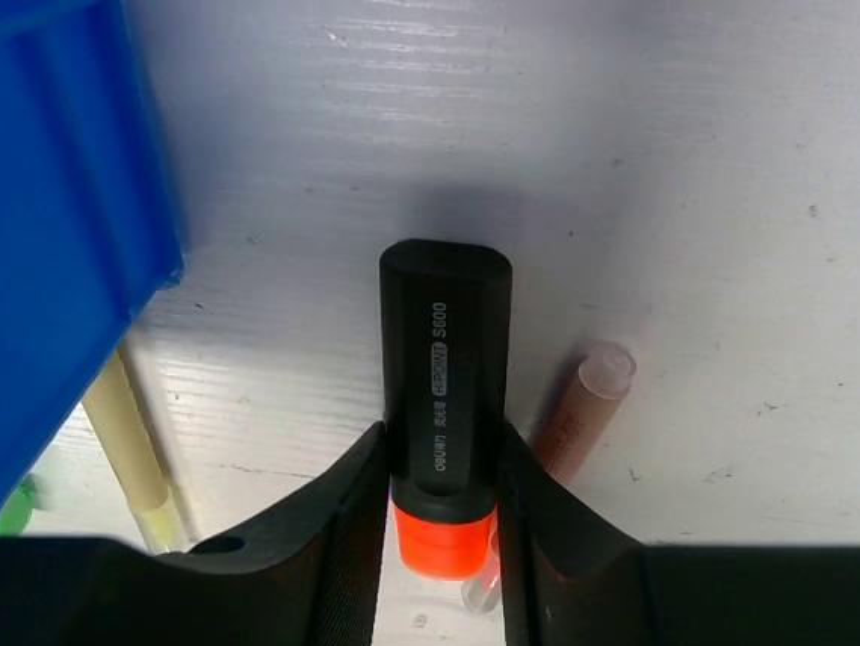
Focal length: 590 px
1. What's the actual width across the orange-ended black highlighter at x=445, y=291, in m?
Measured across, the orange-ended black highlighter at x=445, y=291 comes to 0.025 m.
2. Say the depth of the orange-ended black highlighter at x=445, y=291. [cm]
In camera coordinates, the orange-ended black highlighter at x=445, y=291 has a depth of 10.7 cm.
